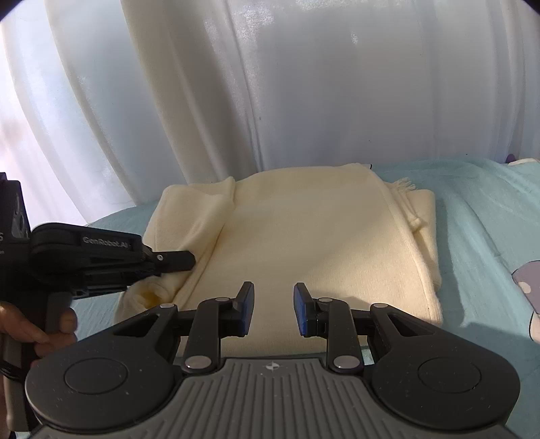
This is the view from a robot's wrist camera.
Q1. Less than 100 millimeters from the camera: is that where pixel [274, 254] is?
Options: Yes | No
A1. No

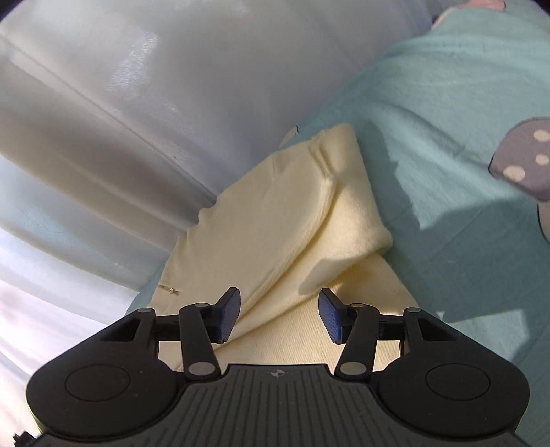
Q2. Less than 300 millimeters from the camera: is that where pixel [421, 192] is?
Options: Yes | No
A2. Yes

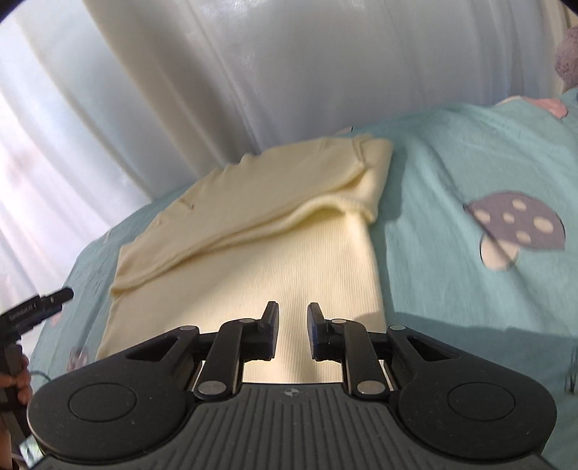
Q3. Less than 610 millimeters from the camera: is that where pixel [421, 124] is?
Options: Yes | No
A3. Yes

